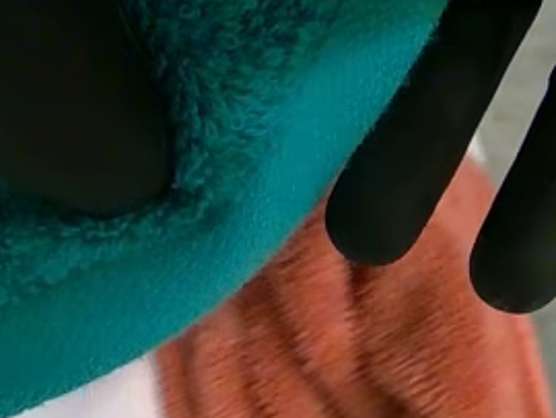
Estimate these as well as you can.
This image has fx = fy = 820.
What distance is the spot at (400, 268) from the camera at (mm)? Digits only.
194
Tell me the distance from the viewpoint to the spot at (85, 408). Report lengths in mm. Digits only.
197
Any idea how far the spot at (326, 241) is from the spot at (536, 241) (mm)? Digits only.
71
